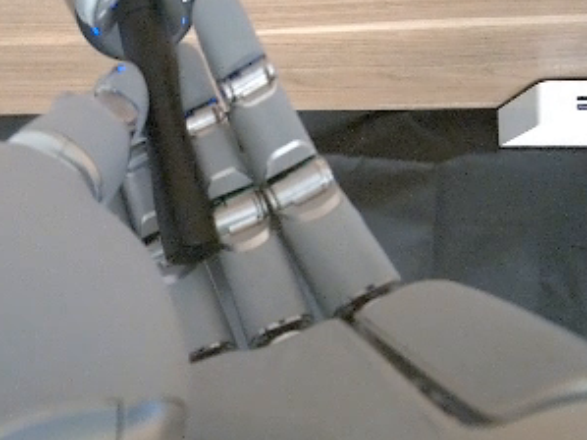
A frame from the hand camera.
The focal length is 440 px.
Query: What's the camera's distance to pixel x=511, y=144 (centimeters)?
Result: 61.7
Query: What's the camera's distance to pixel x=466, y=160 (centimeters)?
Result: 60.8
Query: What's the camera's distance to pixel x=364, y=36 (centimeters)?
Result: 45.4
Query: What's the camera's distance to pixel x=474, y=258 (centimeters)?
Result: 58.7
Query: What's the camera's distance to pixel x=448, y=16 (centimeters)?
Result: 44.3
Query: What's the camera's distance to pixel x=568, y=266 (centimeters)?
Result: 59.6
